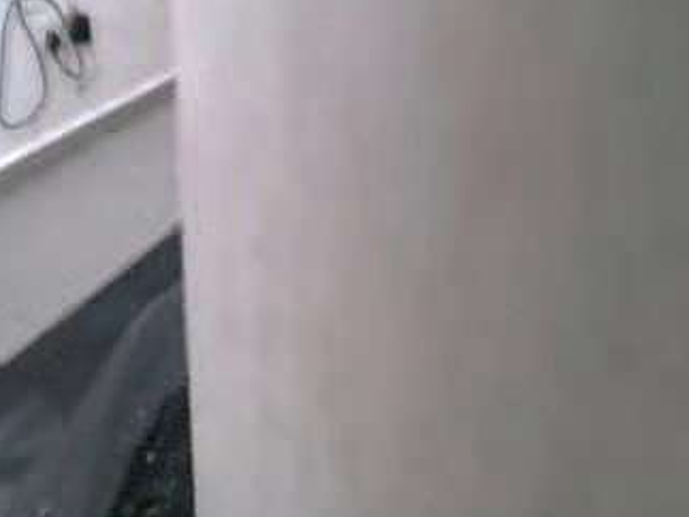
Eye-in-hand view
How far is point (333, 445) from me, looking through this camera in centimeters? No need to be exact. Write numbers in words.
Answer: six centimetres
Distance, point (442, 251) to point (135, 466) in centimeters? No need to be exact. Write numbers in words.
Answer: three centimetres
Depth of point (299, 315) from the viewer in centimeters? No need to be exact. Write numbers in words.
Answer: six centimetres
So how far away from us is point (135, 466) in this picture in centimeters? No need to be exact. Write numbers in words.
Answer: six centimetres
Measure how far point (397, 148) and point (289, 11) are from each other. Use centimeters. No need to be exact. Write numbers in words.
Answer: one centimetre
